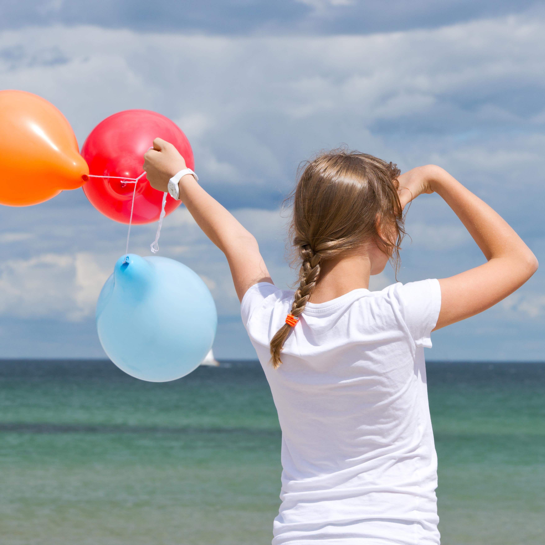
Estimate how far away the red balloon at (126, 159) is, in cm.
334.3
